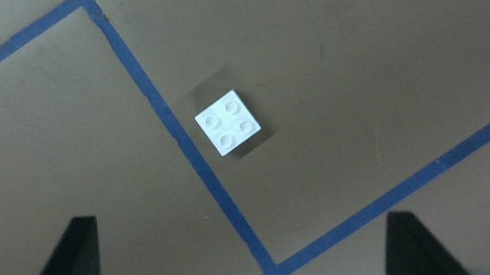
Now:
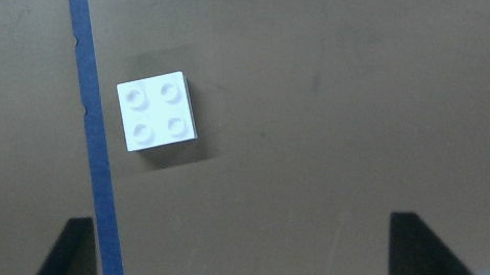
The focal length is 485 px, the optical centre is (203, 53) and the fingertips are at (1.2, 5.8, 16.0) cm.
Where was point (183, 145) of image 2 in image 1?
[255, 135]
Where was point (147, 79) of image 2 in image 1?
[212, 105]
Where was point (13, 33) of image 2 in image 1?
[101, 111]
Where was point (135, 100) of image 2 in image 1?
[211, 122]
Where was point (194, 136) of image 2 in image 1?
[260, 127]
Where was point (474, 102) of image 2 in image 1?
[432, 19]
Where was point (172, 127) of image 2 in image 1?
[244, 129]
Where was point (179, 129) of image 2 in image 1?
[249, 128]
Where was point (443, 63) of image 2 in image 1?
[402, 1]
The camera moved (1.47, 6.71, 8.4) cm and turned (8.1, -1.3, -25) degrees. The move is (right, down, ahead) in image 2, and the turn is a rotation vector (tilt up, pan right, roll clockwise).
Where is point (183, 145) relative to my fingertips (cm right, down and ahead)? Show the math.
Same point in image 1: (255, 135)
Lens distortion: small
Corrected for the turn = (255, 135) rotated by (-8.1, 1.3, 25) degrees = (212, 223)
Parallax in y = 223 − 145 = 78 px
Pixels from centre = 223 − 53 = 170 px
Depth = (focal length × move down − pixels from centre × move ahead) / parallax = (485 × 6.71 − 170 × 8.4) / 78 = (3254.35 − 1428) / 78 = 1826.35 / 78 = 23.4 cm
Right of the camera = (x − centre x) × depth / focal length = (183 − 203) × 23.4 / 485 = -1.0 cm
Down from the camera = (y − centre y) × depth / focal length = (145 − 53) × 23.4 / 485 = 4.4 cm
From the fingertips = (right, down, depth) − fingertips = (-1.0, 4.4, 23.4) − (1.2, 5.8, 16.0) = (-2.2, -1.4, 7.4) cm
Between the fingers? no
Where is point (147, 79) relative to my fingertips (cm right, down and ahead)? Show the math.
Same point in image 1: (212, 105)
Lens distortion: small
Corrected for the turn = (212, 105) rotated by (-8.1, 1.3, 25) degrees = (185, 175)
Parallax in y = 175 − 79 = 96 px
Pixels from centre = 175 − 53 = 122 px
Depth = (focal length × move down − pixels from centre × move ahead) / parallax = (485 × 6.71 − 122 × 8.4) / 96 = (3254.35 − 1024.8) / 96 = 2229.55 / 96 = 23.2 cm
Right of the camera = (x − centre x) × depth / focal length = (147 − 203) × 23.2 / 485 = -2.7 cm
Down from the camera = (y − centre y) × depth / focal length = (79 − 53) × 23.2 / 485 = 1.2 cm
From the fingertips = (right, down, depth) − fingertips = (-2.7, 1.2, 23.2) − (1.2, 5.8, 16.0) = (-3.9, -4.6, 7.2) cm
Between the fingers? no
